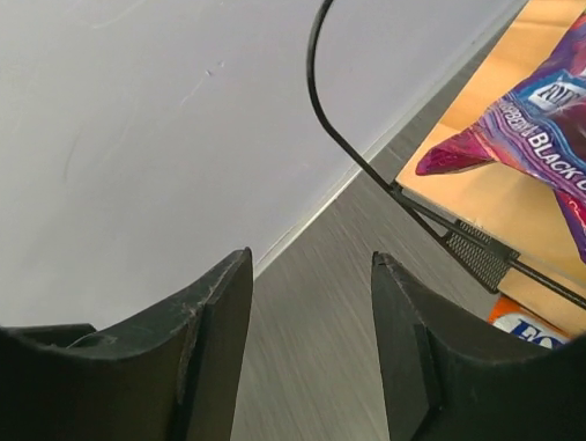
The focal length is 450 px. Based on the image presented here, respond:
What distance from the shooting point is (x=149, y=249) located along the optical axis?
546 millimetres

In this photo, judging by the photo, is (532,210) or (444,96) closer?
(532,210)

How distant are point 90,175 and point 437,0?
1.326 ft

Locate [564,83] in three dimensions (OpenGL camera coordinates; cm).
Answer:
(8.8, 4.4, -14.0)

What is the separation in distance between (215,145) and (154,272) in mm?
188

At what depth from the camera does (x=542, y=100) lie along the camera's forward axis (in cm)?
14.1

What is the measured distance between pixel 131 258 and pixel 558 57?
498 millimetres

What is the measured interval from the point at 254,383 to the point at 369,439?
14.4 cm

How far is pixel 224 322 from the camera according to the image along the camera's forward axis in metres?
0.104

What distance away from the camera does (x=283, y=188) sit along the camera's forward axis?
0.552 m

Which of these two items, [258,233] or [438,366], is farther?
[258,233]

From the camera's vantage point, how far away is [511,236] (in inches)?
6.33

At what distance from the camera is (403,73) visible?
1.652ft

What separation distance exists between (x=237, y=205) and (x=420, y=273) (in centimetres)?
25.1

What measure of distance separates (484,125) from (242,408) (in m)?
0.388

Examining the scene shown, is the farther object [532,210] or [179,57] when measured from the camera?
[179,57]

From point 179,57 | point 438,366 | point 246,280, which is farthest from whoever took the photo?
point 179,57

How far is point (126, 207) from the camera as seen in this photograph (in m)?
0.504

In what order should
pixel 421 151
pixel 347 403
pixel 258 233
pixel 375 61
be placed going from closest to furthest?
pixel 421 151 < pixel 347 403 < pixel 375 61 < pixel 258 233

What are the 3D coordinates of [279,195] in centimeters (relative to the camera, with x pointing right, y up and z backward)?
(-1.6, 3.1, -55.6)

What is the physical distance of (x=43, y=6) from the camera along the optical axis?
0.369 meters

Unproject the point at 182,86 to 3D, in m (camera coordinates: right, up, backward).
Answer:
(-0.108, 0.131, -0.442)

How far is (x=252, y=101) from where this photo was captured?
0.472 m
